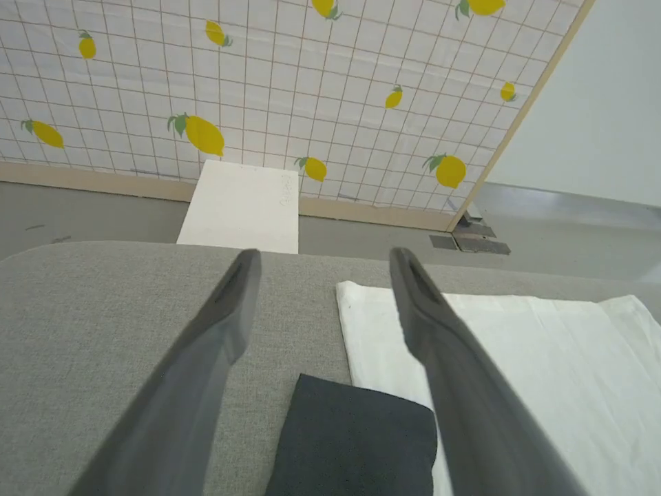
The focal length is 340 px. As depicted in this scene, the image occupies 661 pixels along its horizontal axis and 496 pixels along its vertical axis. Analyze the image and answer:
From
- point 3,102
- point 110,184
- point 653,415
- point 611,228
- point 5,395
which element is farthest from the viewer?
point 611,228

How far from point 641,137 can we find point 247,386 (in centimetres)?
138.0

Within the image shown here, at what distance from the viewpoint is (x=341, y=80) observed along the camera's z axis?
66.6 centimetres

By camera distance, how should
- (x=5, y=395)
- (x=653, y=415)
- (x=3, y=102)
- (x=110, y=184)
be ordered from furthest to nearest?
(x=110, y=184), (x=3, y=102), (x=653, y=415), (x=5, y=395)

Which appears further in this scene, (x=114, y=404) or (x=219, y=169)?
(x=219, y=169)

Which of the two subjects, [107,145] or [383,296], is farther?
[107,145]

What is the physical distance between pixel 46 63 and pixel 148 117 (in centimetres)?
19.9

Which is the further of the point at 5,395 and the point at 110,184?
the point at 110,184

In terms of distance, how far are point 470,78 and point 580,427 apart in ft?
2.108

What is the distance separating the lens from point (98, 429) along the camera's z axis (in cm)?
21.0

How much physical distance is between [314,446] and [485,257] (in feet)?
2.852

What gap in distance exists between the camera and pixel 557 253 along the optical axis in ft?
3.483

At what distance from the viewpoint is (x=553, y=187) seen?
117.5 centimetres

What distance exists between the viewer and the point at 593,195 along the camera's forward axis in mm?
1222

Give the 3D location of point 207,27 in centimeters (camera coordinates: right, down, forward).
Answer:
(-22.0, -39.5, 57.3)

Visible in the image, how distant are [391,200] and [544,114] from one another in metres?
0.516

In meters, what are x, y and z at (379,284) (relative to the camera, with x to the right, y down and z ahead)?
(0.049, 0.036, 0.347)

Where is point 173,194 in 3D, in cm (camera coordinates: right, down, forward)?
(-40.2, -13.8, 83.7)

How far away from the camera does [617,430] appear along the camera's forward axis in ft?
0.918

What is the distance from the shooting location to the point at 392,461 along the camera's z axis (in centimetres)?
22.7

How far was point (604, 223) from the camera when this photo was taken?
4.040 ft

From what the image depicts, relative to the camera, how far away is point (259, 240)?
0.640 m

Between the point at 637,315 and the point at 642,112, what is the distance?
96.3 cm
